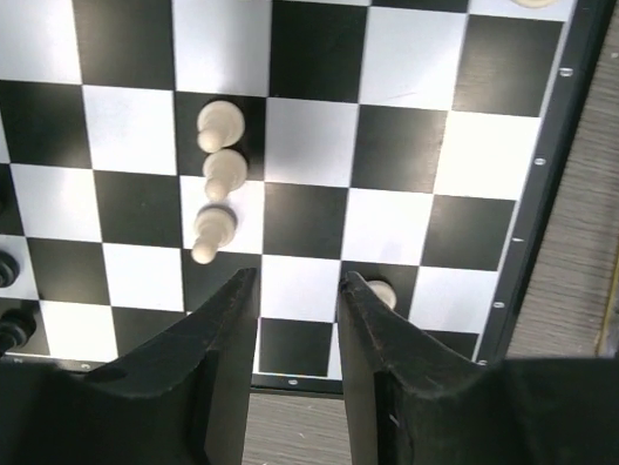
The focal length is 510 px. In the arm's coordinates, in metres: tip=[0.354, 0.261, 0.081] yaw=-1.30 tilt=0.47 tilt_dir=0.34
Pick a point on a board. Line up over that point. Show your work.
Board: pixel (406, 147)
Where the gripper would land: (300, 213)
Offset right in the image ≈ 0.039 m
Offset up in the image ≈ 0.027 m
Image right, in the arm's axes = (cos(yaw), sin(yaw)) = (cos(-1.30), sin(-1.30)) = (0.267, -0.964)
Image up, in the arm's axes = (-sin(yaw), cos(yaw)) = (0.964, 0.267)
Move = offset right · image right + offset up · image up = 0.039 · (0.267, -0.964) + 0.027 · (0.964, 0.267) = (0.036, -0.030) m
New position = tip + move = (0.354, 0.261) + (0.036, -0.030) = (0.390, 0.231) m
Distance to move = √(0.036² + (-0.030)²) = 0.047 m
Lined up already (within 0.02 m)? 0.047 ≥ 0.02, so no
